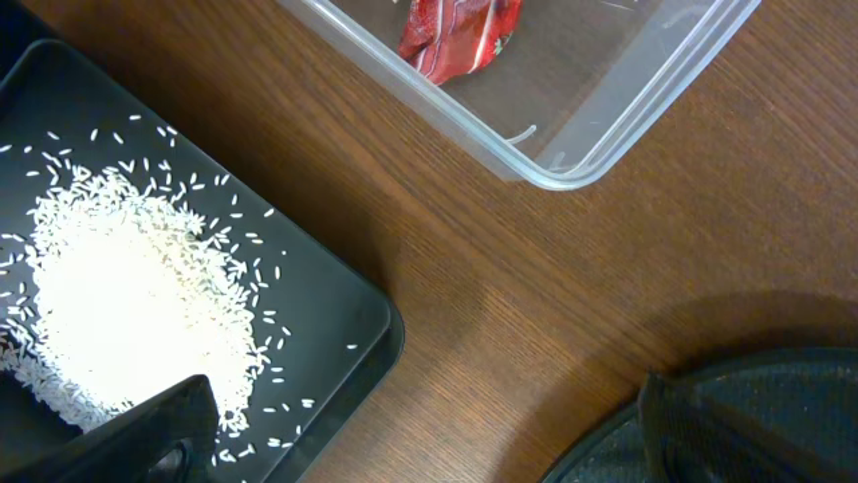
How big is the sideways gap from the hand to the black rectangular tray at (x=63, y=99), and which way, in cm?
left 20.1
Along the tool's pointing axis, how far past the tip is the black rectangular tray, in cm?
17.5
